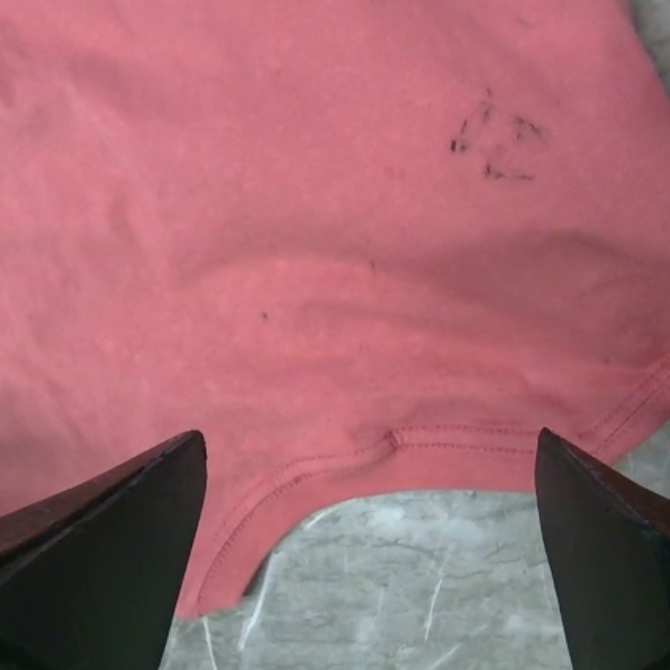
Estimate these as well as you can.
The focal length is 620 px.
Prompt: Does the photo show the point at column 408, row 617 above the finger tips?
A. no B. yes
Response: A.

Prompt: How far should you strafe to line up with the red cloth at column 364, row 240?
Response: 4 millimeters left

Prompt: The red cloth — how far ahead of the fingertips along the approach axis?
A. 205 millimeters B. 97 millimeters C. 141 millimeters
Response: B.

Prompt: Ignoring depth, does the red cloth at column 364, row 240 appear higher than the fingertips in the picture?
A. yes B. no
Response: A.

